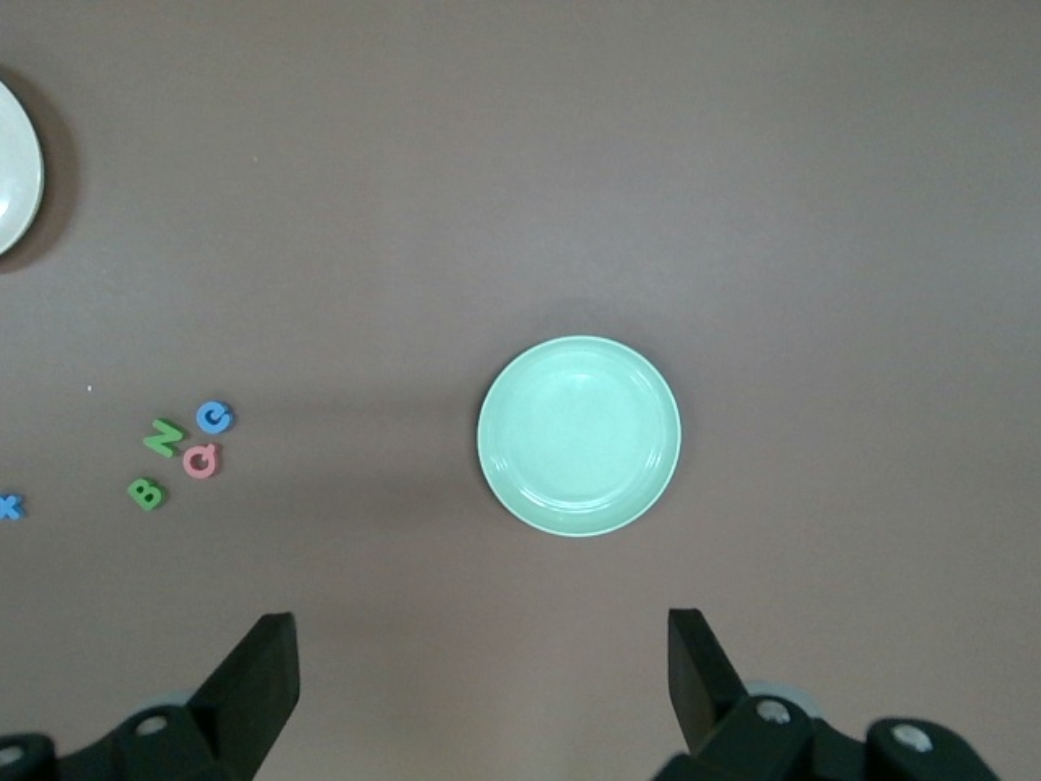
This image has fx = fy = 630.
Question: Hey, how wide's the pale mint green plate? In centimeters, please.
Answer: 19.9 cm

